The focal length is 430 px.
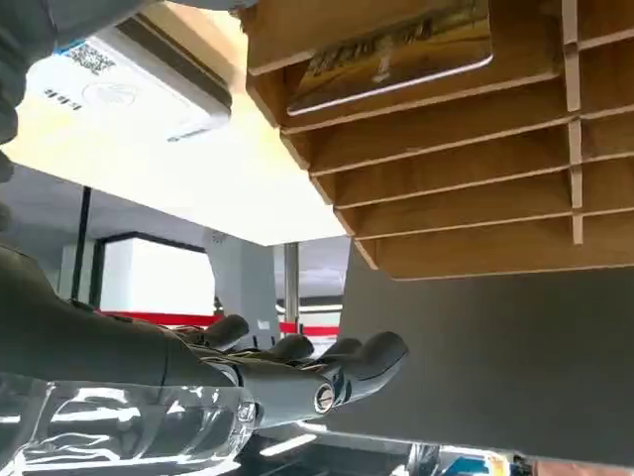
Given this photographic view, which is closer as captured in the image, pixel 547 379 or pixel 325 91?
pixel 325 91

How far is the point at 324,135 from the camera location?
0.20 metres

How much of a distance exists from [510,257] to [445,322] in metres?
0.12

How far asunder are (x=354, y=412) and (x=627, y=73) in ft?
0.86

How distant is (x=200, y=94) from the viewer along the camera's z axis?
269 mm

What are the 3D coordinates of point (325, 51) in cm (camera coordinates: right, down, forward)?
(0.3, -6.3, 14.4)

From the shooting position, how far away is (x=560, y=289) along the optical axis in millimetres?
299

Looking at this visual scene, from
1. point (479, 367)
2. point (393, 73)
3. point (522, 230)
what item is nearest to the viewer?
point (393, 73)

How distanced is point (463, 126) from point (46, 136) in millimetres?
338

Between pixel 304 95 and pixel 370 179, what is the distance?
87 mm

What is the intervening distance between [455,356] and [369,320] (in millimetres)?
71

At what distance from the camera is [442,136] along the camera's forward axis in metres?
0.17

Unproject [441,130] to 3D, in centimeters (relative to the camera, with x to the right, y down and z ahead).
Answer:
(4.9, -4.2, 17.1)

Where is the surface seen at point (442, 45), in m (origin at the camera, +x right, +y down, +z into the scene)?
(0.034, -0.052, 0.116)

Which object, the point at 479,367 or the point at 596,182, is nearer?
the point at 596,182

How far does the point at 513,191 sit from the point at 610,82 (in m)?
0.06

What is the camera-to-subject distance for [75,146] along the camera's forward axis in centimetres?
36.9

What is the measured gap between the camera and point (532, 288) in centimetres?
30.8

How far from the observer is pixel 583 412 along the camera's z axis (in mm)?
262

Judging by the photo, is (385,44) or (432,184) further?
(432,184)

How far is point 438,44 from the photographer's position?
4.62 inches

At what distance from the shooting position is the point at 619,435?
0.823 feet

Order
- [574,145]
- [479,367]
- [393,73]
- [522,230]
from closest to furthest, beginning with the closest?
1. [393,73]
2. [574,145]
3. [522,230]
4. [479,367]
